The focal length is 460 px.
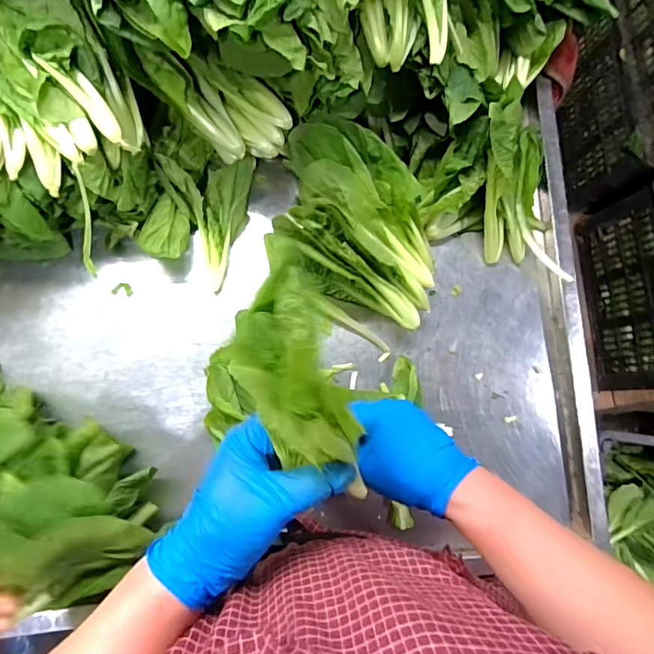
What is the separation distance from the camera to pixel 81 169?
0.390 m

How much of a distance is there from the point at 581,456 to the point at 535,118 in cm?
39.3

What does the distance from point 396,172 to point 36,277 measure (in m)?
0.392

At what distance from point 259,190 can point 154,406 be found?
0.265 meters

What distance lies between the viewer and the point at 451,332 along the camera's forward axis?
1.694 feet

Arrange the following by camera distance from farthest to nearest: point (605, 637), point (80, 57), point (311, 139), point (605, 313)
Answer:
point (605, 313) > point (311, 139) > point (80, 57) > point (605, 637)

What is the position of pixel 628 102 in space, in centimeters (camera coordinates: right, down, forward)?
(68.6, -51.0, 104.2)

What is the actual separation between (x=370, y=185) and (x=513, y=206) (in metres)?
0.167

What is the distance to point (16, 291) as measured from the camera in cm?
48.1

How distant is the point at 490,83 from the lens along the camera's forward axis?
0.503m

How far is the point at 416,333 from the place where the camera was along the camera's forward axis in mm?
512

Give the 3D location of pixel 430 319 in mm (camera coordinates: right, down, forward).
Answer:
(117, -8, 518)

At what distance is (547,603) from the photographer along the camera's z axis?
1.000ft

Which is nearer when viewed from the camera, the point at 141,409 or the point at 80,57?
the point at 80,57

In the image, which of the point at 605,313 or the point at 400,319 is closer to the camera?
the point at 400,319

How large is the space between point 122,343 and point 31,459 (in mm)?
137

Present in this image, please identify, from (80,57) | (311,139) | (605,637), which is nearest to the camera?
(605,637)

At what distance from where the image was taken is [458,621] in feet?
0.763

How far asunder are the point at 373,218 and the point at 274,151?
12.7 centimetres

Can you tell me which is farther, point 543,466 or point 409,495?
point 543,466

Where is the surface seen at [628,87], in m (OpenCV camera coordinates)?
(0.681, -0.541, 1.035)

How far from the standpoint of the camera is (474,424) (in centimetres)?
50.3

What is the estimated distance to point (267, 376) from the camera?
9.52 inches
